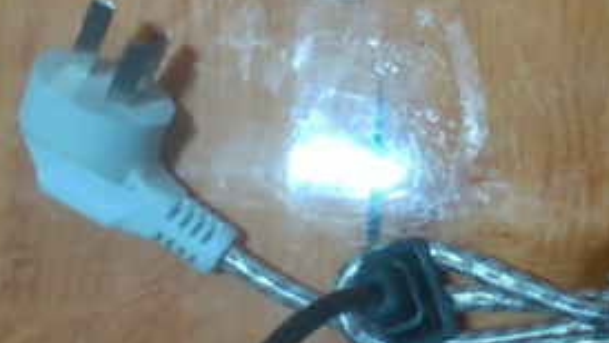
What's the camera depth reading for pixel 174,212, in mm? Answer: I'd say 266 mm.
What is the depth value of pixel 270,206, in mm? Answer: 279 mm from the camera.
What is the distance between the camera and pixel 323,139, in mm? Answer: 278 mm from the camera.
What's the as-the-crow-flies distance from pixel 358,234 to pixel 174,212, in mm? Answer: roughly 50 mm
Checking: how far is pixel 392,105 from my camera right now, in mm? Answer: It's 275 mm away.
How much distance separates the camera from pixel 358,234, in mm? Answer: Roughly 275 mm.
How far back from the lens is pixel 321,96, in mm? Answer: Approximately 278 mm.
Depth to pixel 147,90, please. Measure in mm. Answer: That's 269 mm.
